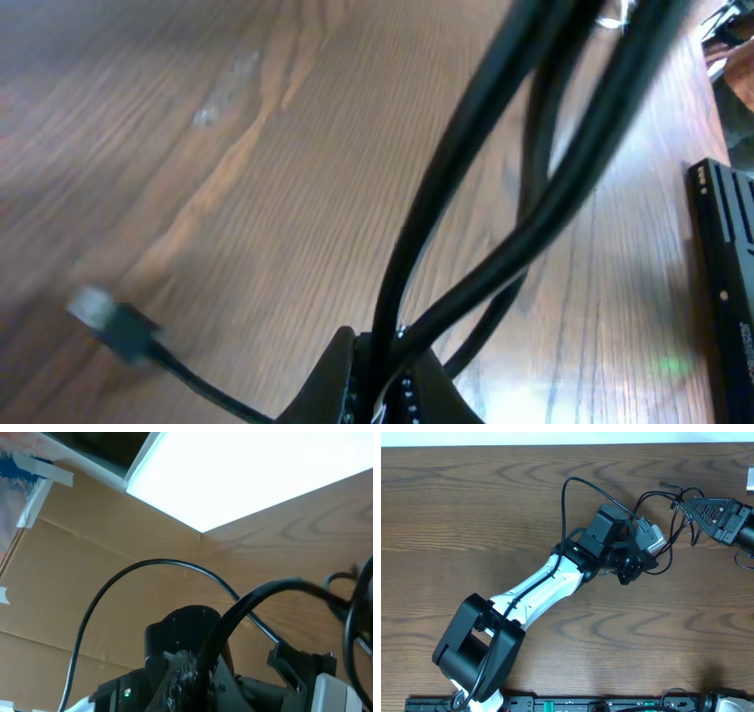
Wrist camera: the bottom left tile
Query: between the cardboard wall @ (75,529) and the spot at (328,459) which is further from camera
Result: the cardboard wall @ (75,529)
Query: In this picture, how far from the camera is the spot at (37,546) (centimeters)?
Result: roughly 95.0 cm
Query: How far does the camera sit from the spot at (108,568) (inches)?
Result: roughly 40.6 in
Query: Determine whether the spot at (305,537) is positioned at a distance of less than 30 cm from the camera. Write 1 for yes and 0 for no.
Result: 0
